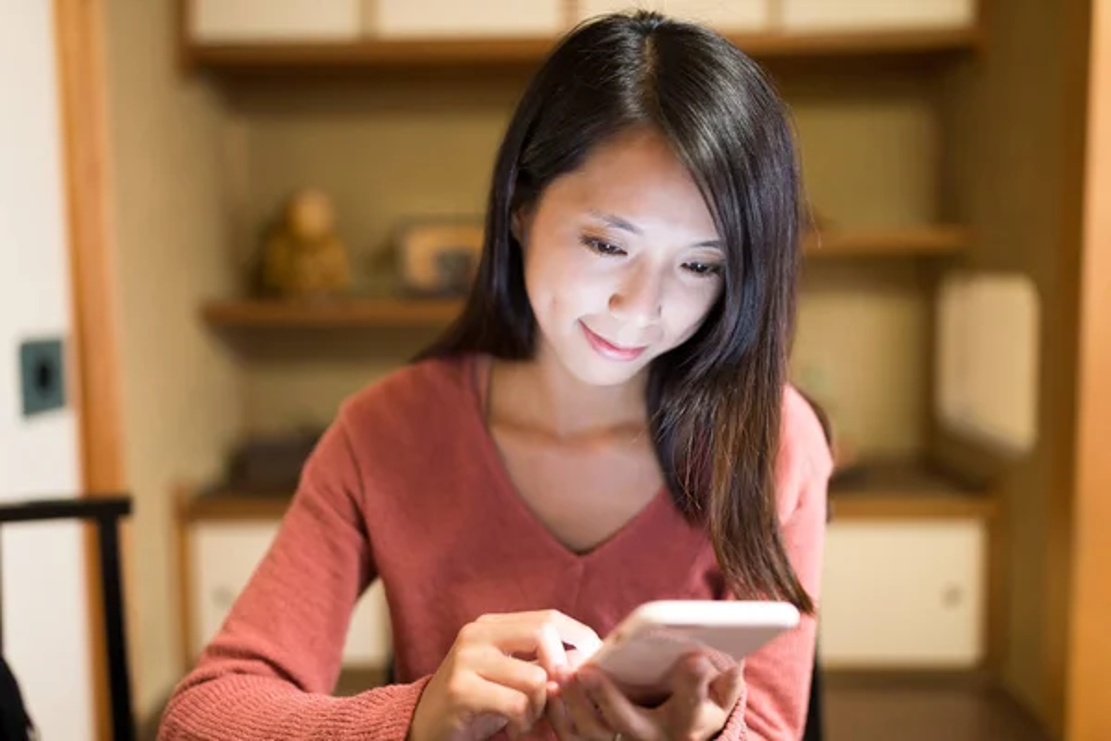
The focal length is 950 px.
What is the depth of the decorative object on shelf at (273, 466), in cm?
245.3
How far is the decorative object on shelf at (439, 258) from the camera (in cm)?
258.2
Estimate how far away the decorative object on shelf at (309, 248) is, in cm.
250.0
